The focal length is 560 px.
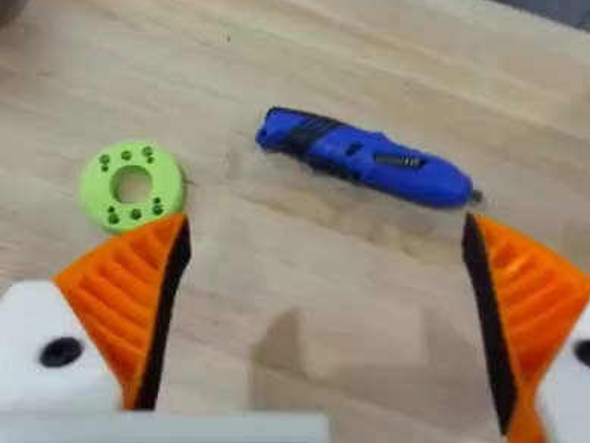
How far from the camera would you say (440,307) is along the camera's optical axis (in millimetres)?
509

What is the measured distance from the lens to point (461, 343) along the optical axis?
0.501 m

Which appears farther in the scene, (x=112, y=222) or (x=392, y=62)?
(x=392, y=62)

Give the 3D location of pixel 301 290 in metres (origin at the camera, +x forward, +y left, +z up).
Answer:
(0.508, -0.006, -0.063)

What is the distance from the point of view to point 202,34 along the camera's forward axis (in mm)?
571

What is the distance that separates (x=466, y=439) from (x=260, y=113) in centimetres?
35.6

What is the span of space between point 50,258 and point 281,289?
20.8 centimetres

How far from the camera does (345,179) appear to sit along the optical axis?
0.537 metres

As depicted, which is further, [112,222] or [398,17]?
[398,17]

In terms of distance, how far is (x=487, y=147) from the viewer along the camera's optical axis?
55.1 centimetres

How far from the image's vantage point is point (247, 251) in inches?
20.30

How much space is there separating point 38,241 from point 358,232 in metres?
0.291

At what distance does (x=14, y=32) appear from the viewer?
22.15 inches

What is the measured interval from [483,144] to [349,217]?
0.159m

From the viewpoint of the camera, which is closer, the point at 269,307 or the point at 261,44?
the point at 269,307

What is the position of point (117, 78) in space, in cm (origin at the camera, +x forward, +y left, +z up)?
(55.4, 17.6, 14.3)

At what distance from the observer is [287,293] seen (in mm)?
507

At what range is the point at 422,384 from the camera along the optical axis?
49.1cm

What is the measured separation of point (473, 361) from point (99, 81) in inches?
17.56

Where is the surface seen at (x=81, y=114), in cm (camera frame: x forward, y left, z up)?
(54.3, 20.6, 10.4)
